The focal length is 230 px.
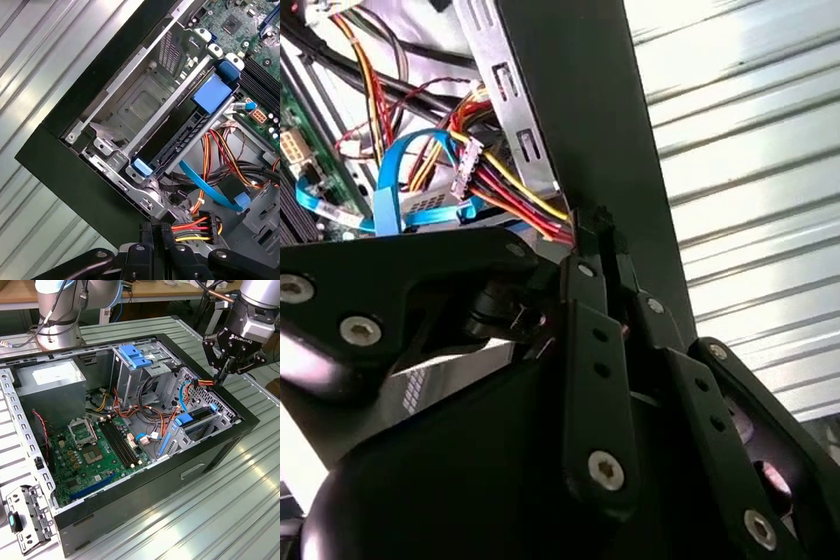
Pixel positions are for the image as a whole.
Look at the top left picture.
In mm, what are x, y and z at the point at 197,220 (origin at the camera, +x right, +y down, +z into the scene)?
(44, 60, 171)

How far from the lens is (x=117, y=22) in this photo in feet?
1.145

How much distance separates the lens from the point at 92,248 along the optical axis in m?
0.359

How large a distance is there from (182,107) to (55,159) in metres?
0.110

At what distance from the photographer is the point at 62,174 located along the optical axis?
0.180 meters

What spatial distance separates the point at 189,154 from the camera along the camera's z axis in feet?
1.126

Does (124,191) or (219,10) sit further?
(219,10)

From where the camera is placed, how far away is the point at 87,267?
0.093 m

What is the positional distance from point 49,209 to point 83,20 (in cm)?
29.8

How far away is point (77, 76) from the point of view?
355 mm

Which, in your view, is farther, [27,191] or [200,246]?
[27,191]

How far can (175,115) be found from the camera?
0.193 meters

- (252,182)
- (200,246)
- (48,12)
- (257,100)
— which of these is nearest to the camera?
(200,246)

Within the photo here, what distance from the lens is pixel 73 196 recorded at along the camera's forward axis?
18.0cm

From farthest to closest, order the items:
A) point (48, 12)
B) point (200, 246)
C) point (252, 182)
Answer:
point (48, 12) → point (252, 182) → point (200, 246)

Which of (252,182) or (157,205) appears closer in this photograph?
(157,205)

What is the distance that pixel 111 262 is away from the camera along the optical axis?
0.326 ft

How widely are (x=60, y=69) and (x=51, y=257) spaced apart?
295 mm

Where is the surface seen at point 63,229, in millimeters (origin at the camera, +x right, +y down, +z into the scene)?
(-120, 141, 361)

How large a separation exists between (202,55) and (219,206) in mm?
232

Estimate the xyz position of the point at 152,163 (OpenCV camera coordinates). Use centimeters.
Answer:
(1.0, 2.0, 19.5)

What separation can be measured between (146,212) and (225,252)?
0.279 feet

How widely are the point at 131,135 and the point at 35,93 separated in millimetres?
162
